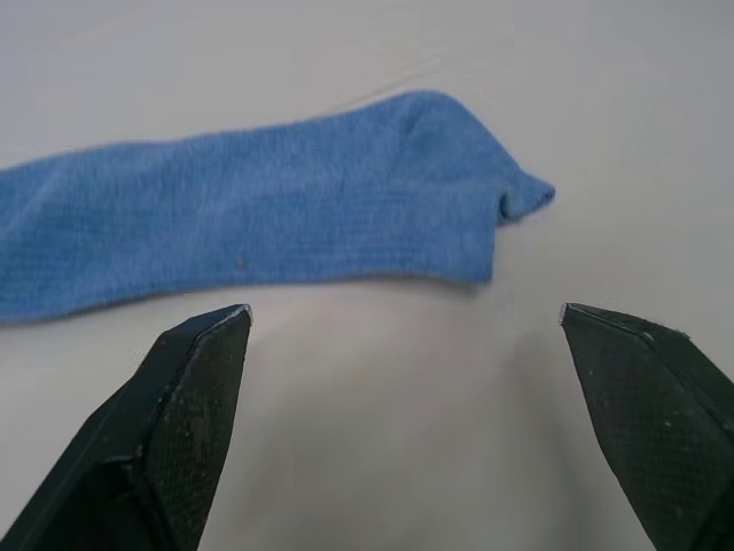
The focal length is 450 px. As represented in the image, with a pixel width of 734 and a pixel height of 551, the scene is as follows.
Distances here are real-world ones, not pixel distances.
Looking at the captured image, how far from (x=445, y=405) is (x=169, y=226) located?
0.108 m

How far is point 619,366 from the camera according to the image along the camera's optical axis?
3.05 inches

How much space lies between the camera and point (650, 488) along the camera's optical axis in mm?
69

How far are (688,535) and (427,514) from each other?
2.06 inches

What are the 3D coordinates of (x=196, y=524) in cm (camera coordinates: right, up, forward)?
(-2.6, -3.8, 6.9)

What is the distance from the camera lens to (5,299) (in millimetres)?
141

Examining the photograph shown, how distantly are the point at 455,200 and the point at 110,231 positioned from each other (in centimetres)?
11.7

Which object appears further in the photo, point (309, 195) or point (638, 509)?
point (309, 195)

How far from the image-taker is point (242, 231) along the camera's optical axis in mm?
152

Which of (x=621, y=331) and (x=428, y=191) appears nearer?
(x=621, y=331)

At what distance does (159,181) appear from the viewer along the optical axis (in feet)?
0.526

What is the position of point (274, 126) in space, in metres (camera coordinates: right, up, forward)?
(-0.037, 0.059, 0.179)

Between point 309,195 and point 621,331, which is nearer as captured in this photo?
point 621,331

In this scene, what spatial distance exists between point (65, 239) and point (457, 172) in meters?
0.137

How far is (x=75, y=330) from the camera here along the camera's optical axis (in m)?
0.141

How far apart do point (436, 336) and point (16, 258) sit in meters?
0.136

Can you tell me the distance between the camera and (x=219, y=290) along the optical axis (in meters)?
0.147

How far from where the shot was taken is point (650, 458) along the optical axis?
2.72 inches

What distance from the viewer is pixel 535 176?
169mm

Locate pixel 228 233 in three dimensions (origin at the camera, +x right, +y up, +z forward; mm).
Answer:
(-47, 14, 152)

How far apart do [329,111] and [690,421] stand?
0.174 meters
